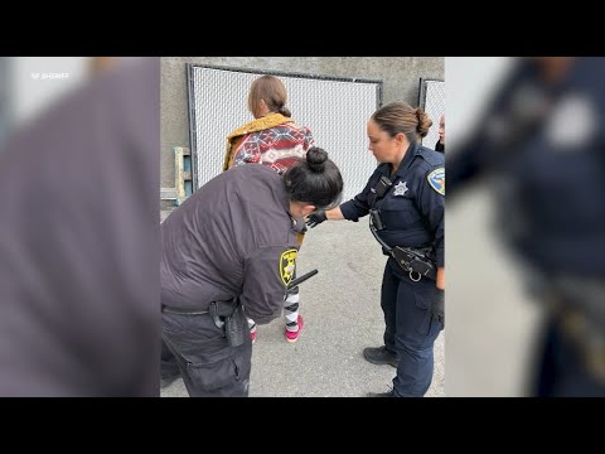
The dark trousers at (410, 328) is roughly 0.31 m across.
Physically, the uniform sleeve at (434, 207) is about 0.46 m in length.
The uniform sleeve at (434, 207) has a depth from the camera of 1.92 m.
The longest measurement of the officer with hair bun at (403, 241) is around 1.49 m.
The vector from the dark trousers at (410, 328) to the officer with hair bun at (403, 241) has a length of 0.48 m.
